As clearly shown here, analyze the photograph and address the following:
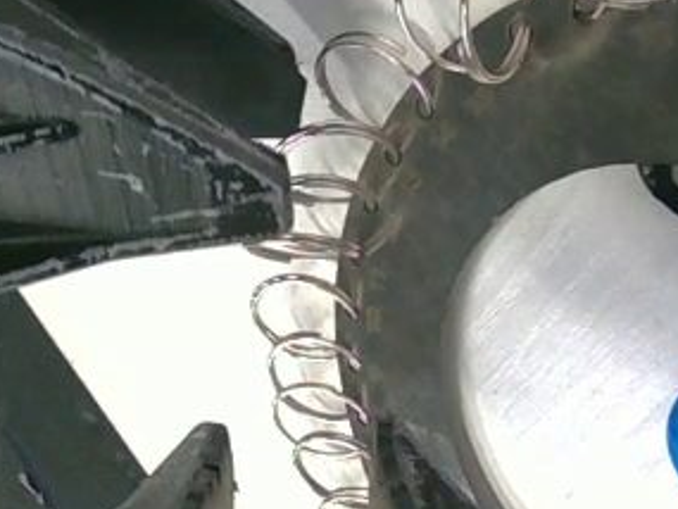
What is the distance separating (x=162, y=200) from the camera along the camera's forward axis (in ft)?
0.47

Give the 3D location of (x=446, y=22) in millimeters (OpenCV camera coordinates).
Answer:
(16, -37, 166)

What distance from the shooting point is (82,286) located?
0.27 meters

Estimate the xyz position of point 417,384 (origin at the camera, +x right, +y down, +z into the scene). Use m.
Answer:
(0.013, 0.024, 0.186)

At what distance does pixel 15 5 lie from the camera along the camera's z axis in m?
0.13

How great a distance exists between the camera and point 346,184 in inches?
7.39

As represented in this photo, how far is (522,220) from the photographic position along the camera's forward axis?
16.4 cm

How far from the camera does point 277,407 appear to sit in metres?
0.22

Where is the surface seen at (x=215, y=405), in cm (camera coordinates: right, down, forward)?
(-3.1, 3.6, 24.2)

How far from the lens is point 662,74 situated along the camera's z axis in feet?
0.45

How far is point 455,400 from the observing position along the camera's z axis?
0.18m

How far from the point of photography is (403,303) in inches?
7.15
